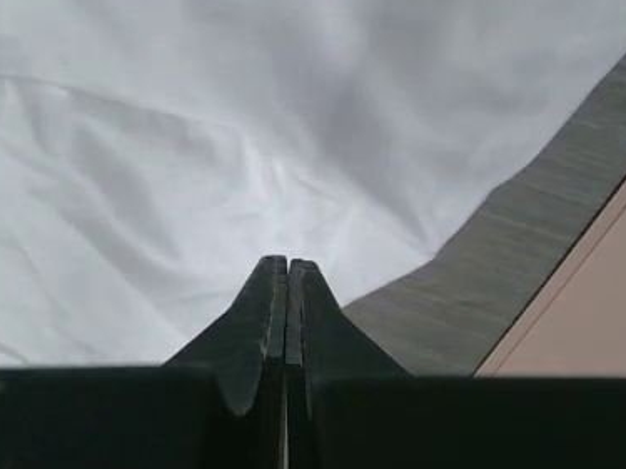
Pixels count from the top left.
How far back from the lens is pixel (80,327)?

Approximately 252 millimeters

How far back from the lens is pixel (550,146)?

Approximately 167 millimeters

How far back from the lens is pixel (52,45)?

Approximately 168 millimeters

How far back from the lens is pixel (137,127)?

Approximately 181 millimeters

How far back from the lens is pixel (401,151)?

Approximately 170 millimeters

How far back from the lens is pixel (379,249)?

Approximately 192 millimeters

